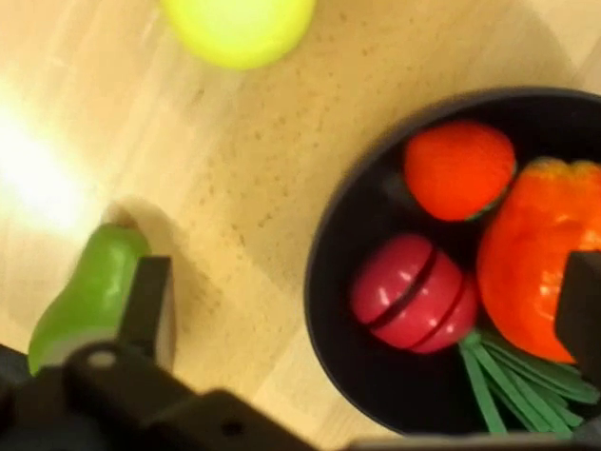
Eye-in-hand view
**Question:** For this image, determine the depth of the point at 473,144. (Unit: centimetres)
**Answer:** 29.7 cm

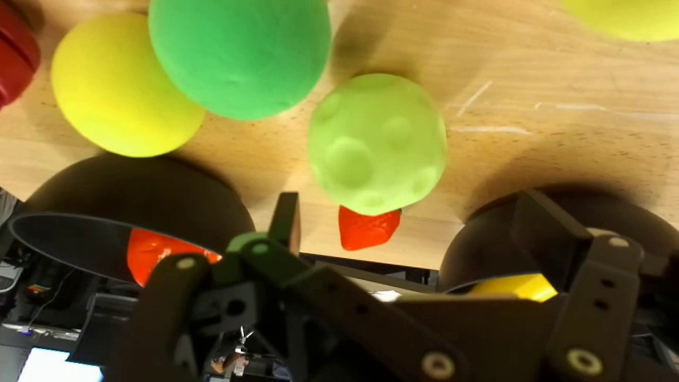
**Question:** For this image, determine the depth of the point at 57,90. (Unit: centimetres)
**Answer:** 14.6 cm

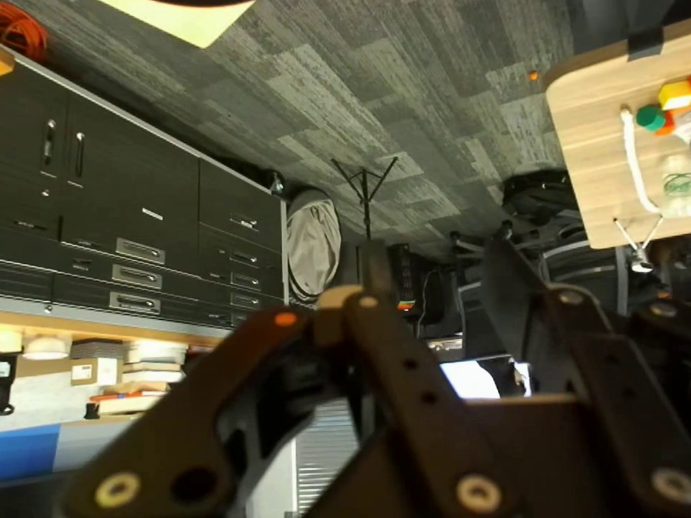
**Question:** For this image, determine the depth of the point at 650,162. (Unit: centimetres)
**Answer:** 115.9 cm

